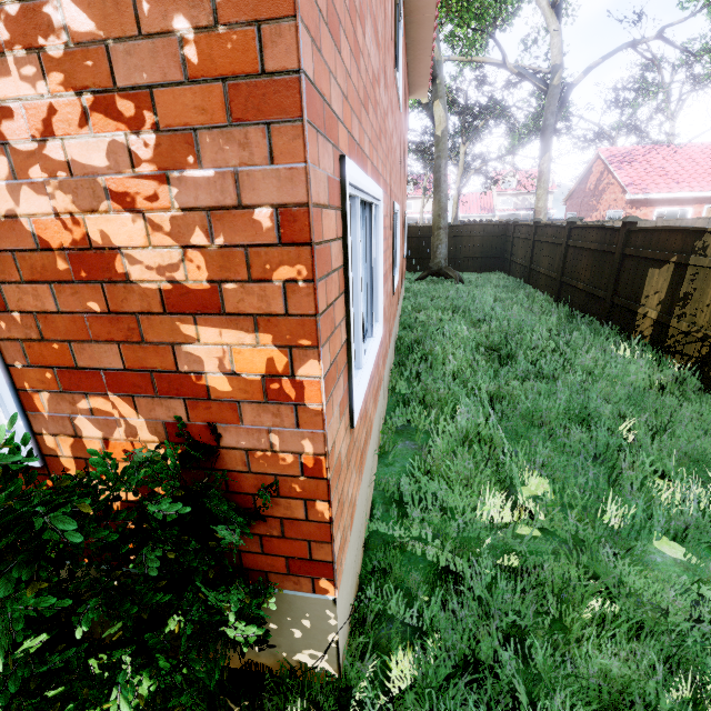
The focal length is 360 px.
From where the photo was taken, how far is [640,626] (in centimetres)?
238

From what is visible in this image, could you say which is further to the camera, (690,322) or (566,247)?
(566,247)

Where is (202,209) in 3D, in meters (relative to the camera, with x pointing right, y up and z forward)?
(-0.54, 0.51, 1.25)

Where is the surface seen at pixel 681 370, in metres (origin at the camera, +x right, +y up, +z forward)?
(5.05, -0.23, 5.50)

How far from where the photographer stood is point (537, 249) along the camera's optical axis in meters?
12.9

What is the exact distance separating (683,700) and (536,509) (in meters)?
1.33

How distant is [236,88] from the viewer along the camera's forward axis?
111 cm

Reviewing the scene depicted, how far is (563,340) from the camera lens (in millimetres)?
7172

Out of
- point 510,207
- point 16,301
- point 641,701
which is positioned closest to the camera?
point 16,301

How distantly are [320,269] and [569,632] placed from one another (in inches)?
109

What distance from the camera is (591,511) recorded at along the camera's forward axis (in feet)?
10.1

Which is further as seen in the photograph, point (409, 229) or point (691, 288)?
point (409, 229)

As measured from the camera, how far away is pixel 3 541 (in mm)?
896

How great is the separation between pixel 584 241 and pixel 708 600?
29.4 ft

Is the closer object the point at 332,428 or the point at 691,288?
the point at 332,428

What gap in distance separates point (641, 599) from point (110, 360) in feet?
12.1

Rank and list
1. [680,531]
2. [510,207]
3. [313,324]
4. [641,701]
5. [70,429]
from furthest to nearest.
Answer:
[510,207], [680,531], [641,701], [70,429], [313,324]

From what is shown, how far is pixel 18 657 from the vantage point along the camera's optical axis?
1286 mm

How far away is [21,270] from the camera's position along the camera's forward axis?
1456 millimetres

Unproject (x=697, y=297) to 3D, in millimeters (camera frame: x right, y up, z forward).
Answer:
(5353, 914, 5570)

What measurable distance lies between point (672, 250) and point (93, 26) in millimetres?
8076

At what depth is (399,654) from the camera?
2.14 meters

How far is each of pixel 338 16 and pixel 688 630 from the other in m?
4.04
